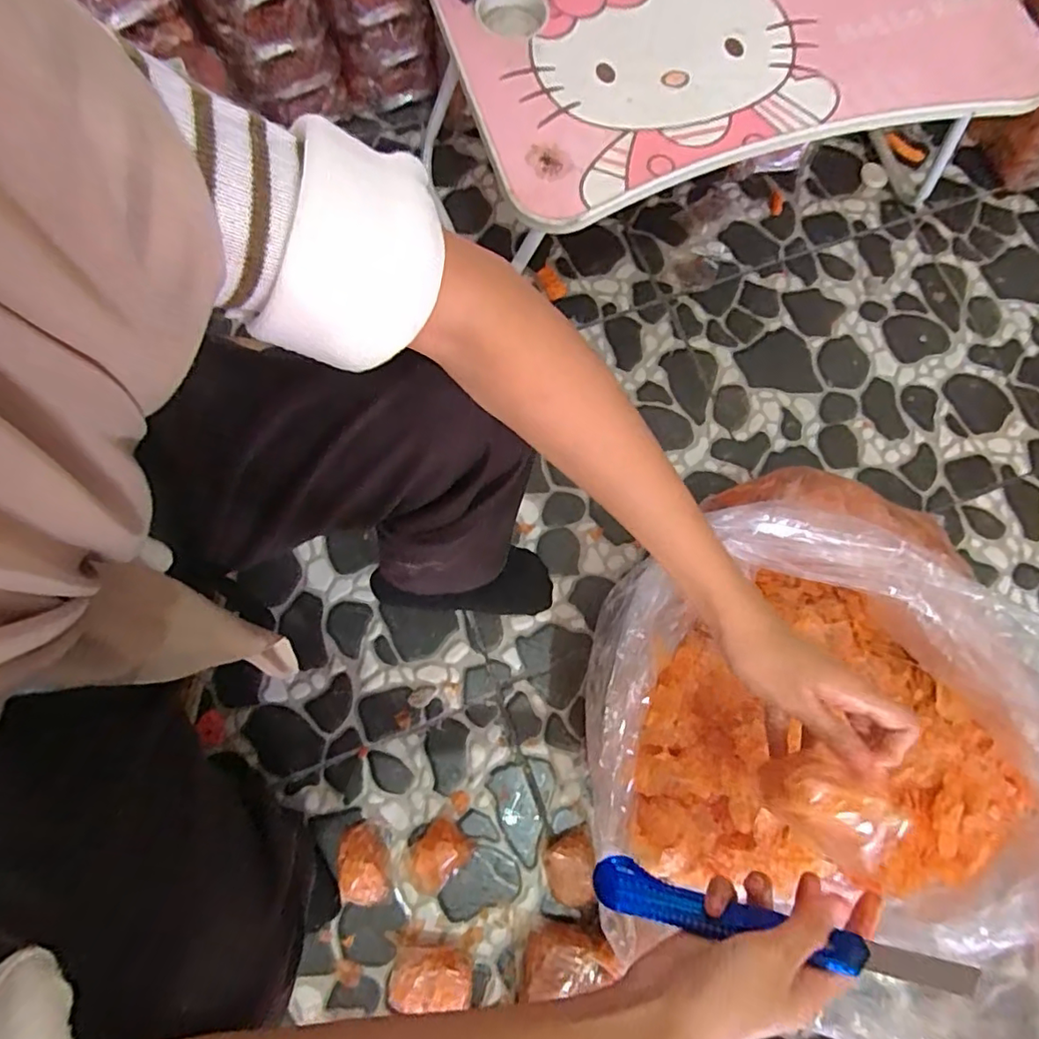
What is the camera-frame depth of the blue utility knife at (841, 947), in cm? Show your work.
Edge pixels: (593, 872), (972, 994)
Actual size across the view ≈ 22.3 cm
Size in pixels = √((972 - 593)² + (994 - 872)²) = 398 px
Focal length ≈ 570 px
Depth = focal length × actual size / size in pixels = 570 × 22.3 / 398 = 31.9 cm
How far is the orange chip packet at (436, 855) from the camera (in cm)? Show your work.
Edge pixels: (460, 828), (411, 881)
Actual size across the view ≈ 7.8 cm
Size in pixels = √((460 - 411)² + (881 - 828)²) = 72 px
Depth = focal length × actual size / size in pixels = 570 × 7.8 / 72 = 61.8 cm
